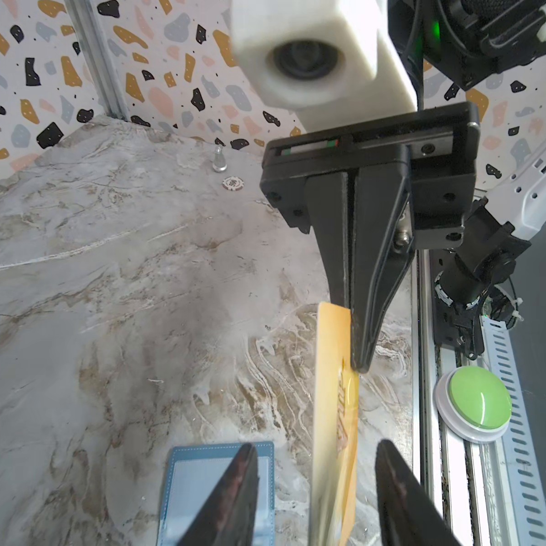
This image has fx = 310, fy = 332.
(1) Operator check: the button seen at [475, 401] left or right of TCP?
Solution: right
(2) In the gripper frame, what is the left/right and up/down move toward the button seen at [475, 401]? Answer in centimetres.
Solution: Shift 18.9 centimetres right and 19.3 centimetres down.
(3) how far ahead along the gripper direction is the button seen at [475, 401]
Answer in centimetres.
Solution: 20.4 centimetres or so.
